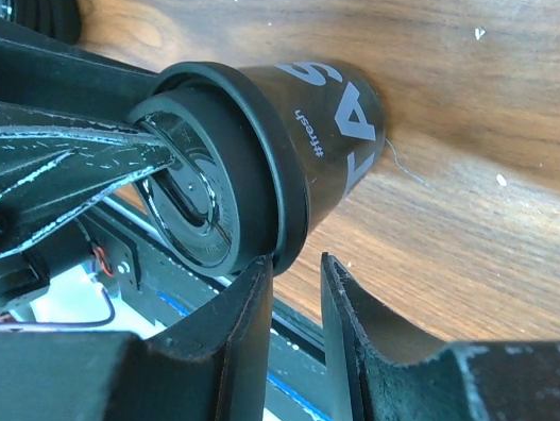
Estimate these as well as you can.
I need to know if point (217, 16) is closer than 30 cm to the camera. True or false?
True
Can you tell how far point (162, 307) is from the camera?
47.0 cm
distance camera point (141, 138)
15.2 cm
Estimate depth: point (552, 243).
18.2 cm
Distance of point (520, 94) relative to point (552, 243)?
7.0 cm
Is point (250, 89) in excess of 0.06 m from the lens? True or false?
True
